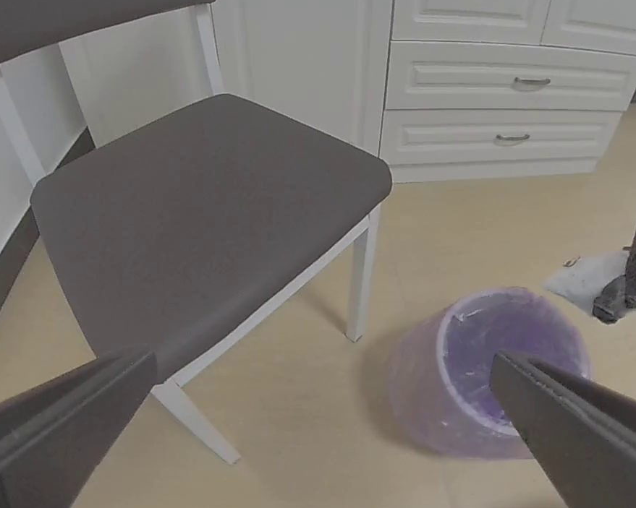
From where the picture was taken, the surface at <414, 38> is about 0.744 m away.
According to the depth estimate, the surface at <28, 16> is 0.321 m from the camera.
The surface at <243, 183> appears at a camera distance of 0.438 m.
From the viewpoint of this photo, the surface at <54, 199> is 0.423 m away.
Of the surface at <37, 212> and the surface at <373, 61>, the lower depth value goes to the surface at <37, 212>.
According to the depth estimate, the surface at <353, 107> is 0.883 m from the camera.
